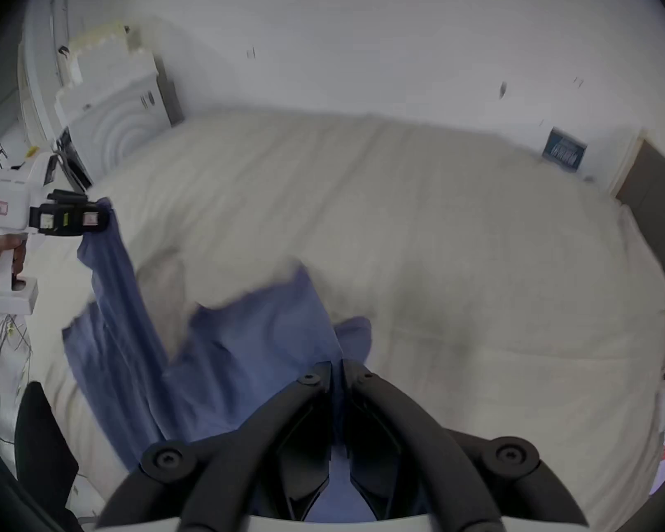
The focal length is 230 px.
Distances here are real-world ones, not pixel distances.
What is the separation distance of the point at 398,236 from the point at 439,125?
0.639m

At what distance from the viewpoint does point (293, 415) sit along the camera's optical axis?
6.6 cm

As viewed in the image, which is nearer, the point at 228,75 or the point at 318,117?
the point at 318,117

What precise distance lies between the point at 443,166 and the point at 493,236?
21.8 centimetres

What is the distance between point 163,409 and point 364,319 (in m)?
0.260

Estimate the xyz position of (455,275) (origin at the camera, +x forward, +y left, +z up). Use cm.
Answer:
(28.2, -16.2, -1.3)

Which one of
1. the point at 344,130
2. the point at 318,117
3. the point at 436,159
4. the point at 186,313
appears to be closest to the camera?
the point at 186,313

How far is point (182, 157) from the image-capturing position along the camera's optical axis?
578mm

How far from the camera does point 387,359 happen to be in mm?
230

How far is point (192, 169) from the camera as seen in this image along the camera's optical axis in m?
0.515

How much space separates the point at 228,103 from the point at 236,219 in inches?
38.06

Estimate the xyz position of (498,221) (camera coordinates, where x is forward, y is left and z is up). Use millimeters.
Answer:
(336, -287, 77)

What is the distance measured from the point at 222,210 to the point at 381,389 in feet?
1.339

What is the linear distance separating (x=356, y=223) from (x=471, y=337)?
225mm

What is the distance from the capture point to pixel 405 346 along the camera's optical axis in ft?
0.774

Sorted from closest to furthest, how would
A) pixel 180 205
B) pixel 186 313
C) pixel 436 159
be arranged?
pixel 186 313, pixel 180 205, pixel 436 159

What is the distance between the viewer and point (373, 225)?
344 mm

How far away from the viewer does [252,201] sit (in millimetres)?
398

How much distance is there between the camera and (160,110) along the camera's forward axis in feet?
2.861

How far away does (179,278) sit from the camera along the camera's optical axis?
1.004ft

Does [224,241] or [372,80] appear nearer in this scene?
[224,241]

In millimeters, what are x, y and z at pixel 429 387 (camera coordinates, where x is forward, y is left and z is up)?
(207, -99, -126)

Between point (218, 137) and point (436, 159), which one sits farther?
point (218, 137)
